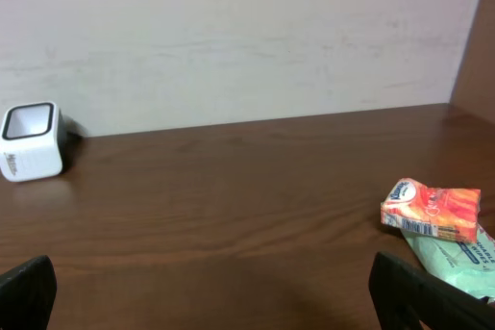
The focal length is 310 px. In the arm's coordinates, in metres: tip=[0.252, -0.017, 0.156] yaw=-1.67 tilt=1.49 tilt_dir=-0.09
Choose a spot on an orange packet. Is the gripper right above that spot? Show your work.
Orange packet: at (432, 209)
Going straight down, the gripper lands: below the image
Error right in the image: about 0.192 m
Error up in the image: about 0.165 m
Image right, in the arm's axes = (cos(yaw), sin(yaw)) = (cos(-1.67), sin(-1.67)) = (-0.099, -0.995)
Image up, in the arm's axes = (-sin(yaw), cos(yaw)) = (0.995, -0.099)
Move = error right * image right + error up * image up = 0.192 * (-0.099, -0.995) + 0.165 * (0.995, -0.099) = (0.145, -0.207) m
Goal = tip + move = (0.252, -0.017) + (0.145, -0.207) = (0.397, -0.224) m
Distance to move = sqrt(0.145^2 + (-0.207)^2) = 0.253 m
Lined up (within 0.02 m)? 0.253 >= 0.02, so no
